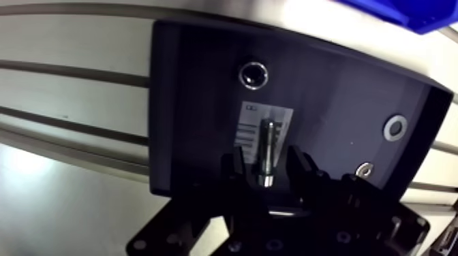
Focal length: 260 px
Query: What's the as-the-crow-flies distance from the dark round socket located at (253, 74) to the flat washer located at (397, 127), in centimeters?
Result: 13 cm
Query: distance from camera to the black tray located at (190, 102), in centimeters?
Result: 18 cm
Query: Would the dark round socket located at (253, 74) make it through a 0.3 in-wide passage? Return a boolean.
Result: False
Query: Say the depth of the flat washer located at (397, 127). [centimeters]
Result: 18 cm
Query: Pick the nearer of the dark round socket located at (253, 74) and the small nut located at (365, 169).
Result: The dark round socket
